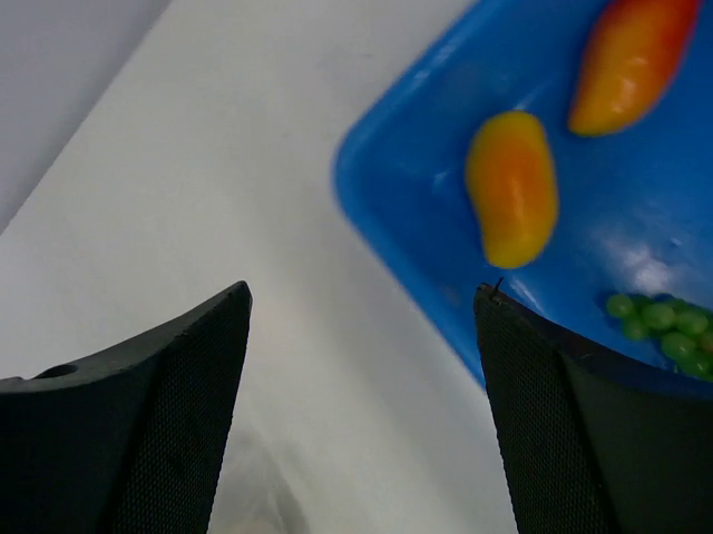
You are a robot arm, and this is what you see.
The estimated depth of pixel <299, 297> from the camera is 46.7cm.
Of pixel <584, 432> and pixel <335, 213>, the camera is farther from pixel <335, 213>.
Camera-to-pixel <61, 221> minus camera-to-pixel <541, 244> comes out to 27.7cm.
